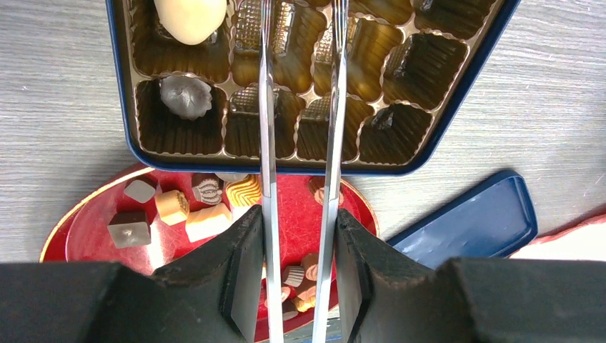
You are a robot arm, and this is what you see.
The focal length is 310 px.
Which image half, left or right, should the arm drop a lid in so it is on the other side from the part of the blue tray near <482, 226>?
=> Left.
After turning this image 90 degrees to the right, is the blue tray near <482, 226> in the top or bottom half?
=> Bottom.
